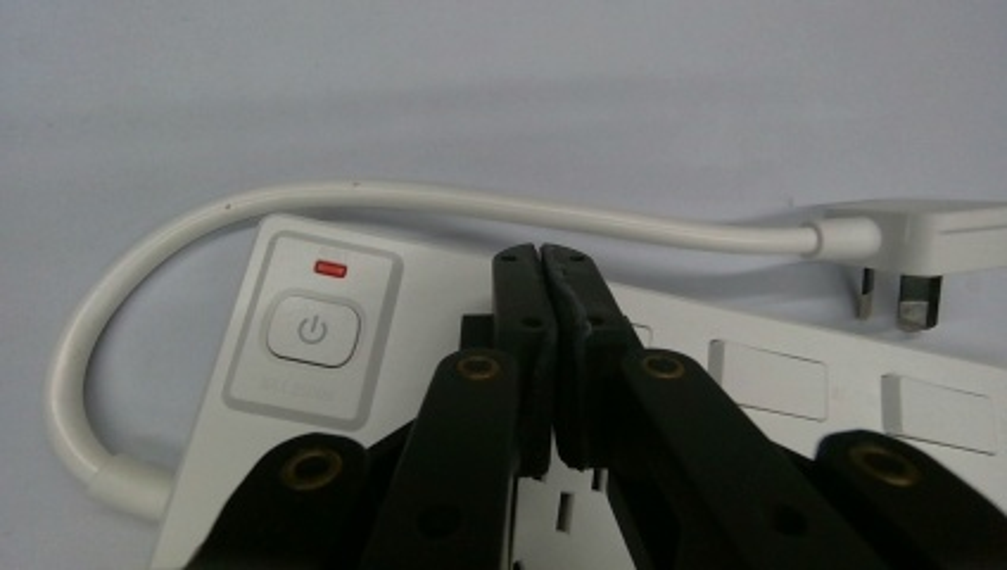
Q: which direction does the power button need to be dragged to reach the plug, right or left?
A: Right.
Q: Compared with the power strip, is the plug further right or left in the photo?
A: Right.
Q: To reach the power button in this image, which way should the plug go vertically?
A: Down.
